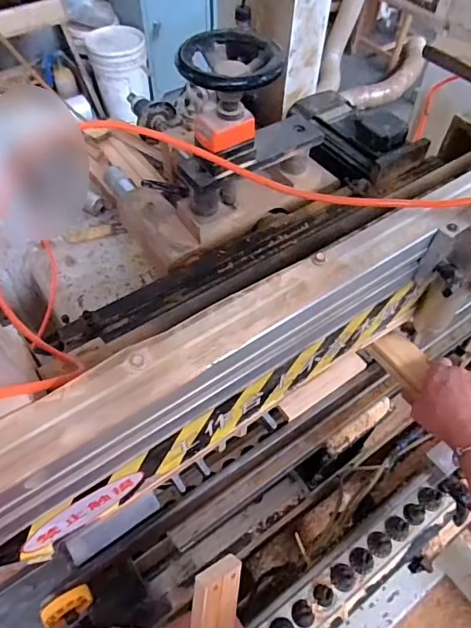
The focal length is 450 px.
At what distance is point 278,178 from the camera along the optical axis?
0.698 m

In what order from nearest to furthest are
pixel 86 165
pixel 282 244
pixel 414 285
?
pixel 414 285 → pixel 282 244 → pixel 86 165

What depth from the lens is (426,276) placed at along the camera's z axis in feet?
1.498

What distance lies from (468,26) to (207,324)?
25.0cm

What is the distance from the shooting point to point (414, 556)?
0.603m

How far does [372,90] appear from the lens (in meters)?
2.317

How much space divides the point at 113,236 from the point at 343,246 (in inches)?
23.36

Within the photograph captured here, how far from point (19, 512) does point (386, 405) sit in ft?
1.947

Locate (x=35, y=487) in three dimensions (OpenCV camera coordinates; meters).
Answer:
(-0.131, 0.114, 0.295)

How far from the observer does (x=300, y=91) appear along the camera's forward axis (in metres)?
0.946

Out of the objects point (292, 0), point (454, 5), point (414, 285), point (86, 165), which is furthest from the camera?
point (86, 165)

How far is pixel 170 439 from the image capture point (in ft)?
1.226

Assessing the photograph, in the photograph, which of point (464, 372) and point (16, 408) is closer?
point (16, 408)

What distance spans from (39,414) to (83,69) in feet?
8.515

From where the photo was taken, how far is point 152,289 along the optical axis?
0.602 m

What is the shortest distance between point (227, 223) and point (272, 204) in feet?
0.279

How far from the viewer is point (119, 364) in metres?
0.308

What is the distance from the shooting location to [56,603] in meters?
0.436

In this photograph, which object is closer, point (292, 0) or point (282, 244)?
point (282, 244)

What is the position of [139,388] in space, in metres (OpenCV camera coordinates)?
(-0.064, 0.050, 0.297)

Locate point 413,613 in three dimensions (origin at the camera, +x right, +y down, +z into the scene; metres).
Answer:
(0.466, 0.786, 1.177)

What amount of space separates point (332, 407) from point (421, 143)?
1.531 feet

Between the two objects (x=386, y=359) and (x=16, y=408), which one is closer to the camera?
(x=16, y=408)
